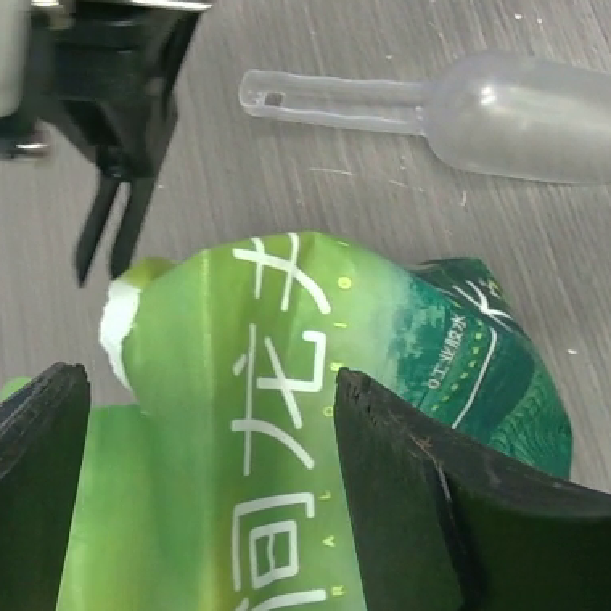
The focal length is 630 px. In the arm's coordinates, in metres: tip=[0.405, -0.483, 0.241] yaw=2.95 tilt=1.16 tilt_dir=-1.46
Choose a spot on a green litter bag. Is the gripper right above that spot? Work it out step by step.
Green litter bag: at (211, 576)
Going straight down, the gripper lands at: (308, 393)
Gap right in the picture ≈ -0.013 m
Gap up in the picture ≈ -0.048 m
Picture right, in the arm's axes = (cos(yaw), sin(yaw)) = (cos(2.95), sin(2.95)) = (-0.982, 0.190)
Picture up, in the arm's axes = (-sin(yaw), cos(yaw)) = (-0.190, -0.982)
Move = gap right × picture right + gap up × picture up = -0.013 × (-0.982, 0.190) + (-0.048) × (-0.190, -0.982) = (0.022, 0.045) m
New position = tip + move = (0.405, -0.483) + (0.022, 0.045) = (0.427, -0.438) m
Distance to move = √(0.022² + 0.045²) = 0.050 m
Lined up (within 0.02 m)? 0.050 ≥ 0.02, so no
